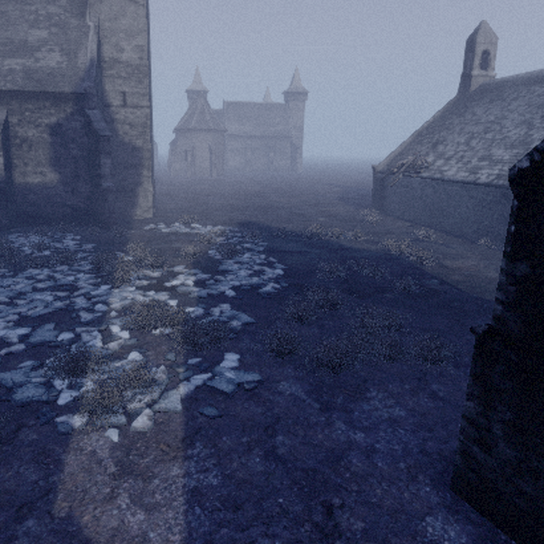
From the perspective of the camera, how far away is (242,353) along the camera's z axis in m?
9.14

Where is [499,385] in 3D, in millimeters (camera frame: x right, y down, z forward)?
(2536, 1241, 4984)

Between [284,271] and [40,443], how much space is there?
1011 cm

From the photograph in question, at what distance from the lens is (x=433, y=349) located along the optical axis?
9227 mm

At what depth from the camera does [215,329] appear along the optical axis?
374 inches

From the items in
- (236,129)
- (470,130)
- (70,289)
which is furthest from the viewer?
(236,129)

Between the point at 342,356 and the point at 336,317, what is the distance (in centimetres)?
273

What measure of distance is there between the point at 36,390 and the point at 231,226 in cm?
1710

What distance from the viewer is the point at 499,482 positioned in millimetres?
5161

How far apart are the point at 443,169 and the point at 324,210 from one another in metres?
9.08

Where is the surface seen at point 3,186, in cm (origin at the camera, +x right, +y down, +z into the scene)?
(-1322, -426, 2004)

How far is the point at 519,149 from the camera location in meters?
20.5

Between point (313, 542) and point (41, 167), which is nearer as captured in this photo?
point (313, 542)

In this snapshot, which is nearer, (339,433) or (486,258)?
(339,433)

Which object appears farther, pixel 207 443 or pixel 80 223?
pixel 80 223

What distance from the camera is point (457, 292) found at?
13562mm

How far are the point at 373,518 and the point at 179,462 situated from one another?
2.58m

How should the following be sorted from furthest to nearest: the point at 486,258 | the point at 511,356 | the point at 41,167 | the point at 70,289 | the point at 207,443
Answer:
the point at 41,167
the point at 486,258
the point at 70,289
the point at 207,443
the point at 511,356

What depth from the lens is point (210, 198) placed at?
120 feet

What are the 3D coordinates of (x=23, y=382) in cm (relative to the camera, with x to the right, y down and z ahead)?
(-445, 194, 756)

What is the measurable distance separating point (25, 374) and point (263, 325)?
516 centimetres

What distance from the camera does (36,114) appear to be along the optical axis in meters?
20.5

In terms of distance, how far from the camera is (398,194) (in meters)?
28.6
